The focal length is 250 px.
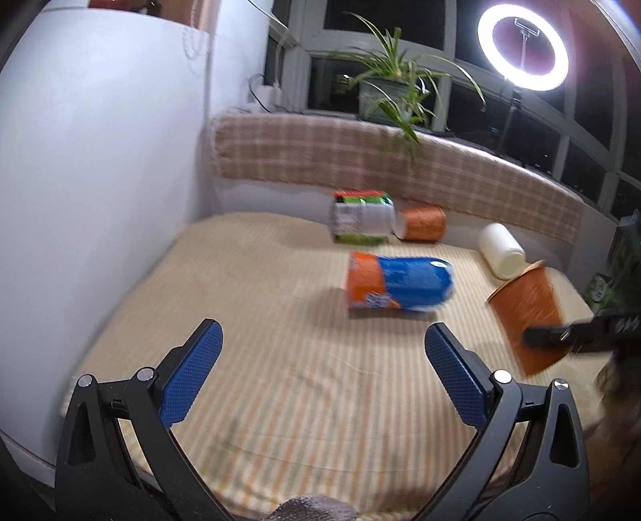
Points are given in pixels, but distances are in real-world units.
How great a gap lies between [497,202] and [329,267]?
15.28 inches

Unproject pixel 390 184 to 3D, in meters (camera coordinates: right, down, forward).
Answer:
(0.130, -0.128, 0.440)

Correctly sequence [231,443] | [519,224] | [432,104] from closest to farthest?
[231,443], [519,224], [432,104]

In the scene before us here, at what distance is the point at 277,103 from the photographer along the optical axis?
1.897 feet

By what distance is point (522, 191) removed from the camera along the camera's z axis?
389 millimetres

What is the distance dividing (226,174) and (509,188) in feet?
1.96

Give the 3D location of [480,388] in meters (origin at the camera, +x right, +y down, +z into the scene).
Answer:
(0.052, 0.044, 0.059)

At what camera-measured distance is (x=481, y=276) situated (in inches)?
14.25

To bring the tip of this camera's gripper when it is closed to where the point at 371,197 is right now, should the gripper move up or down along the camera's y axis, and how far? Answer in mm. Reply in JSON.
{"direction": "up", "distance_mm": 122}

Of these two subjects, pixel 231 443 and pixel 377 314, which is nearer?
pixel 231 443

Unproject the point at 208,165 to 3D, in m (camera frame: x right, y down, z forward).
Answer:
(-0.234, -0.181, 0.452)

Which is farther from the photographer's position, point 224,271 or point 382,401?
point 224,271

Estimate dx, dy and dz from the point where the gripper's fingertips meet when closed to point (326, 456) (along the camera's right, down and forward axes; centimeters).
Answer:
(0.4, 11.6, 0.6)

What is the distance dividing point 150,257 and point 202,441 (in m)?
0.32

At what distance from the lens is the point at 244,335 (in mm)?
228

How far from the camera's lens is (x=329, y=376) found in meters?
0.20

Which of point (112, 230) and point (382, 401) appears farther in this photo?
point (112, 230)

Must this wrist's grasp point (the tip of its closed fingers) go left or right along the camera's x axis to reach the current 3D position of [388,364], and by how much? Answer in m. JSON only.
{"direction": "right", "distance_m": 0.065}

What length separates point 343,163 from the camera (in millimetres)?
432

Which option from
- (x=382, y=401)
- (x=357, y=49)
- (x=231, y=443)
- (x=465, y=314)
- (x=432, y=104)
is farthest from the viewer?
(x=432, y=104)

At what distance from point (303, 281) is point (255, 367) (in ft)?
0.44

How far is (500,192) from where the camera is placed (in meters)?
0.40

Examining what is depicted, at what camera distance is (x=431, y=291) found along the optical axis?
0.811 feet

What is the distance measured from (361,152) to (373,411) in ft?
1.31

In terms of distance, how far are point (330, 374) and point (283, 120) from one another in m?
0.41

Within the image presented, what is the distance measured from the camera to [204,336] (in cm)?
8.9

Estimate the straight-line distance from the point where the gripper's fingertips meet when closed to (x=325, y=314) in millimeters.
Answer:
141
